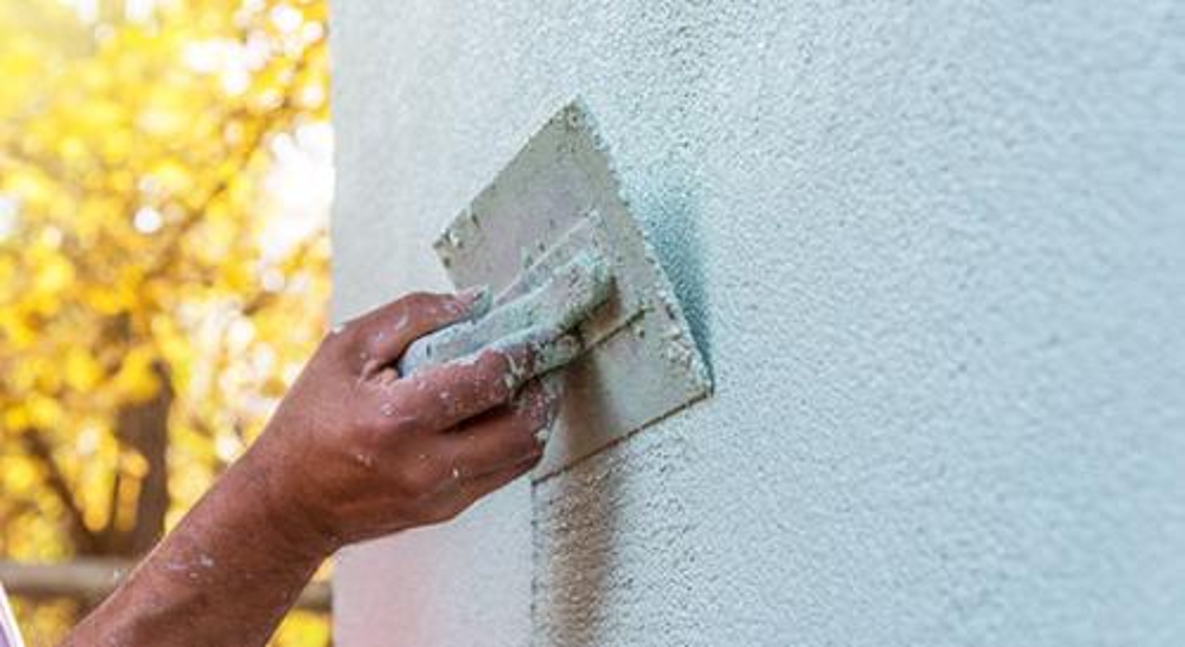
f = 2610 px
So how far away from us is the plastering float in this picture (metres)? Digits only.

1.66

